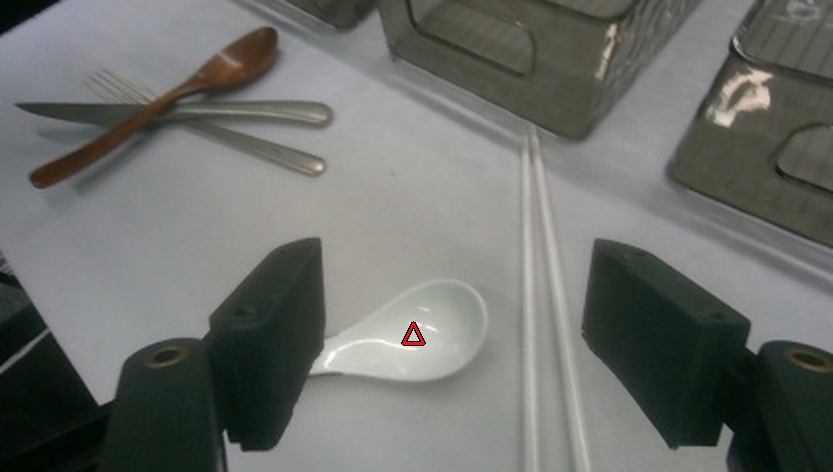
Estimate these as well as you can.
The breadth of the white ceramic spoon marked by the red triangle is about 3.7 cm.
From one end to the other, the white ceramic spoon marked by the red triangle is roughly 7.0 cm.
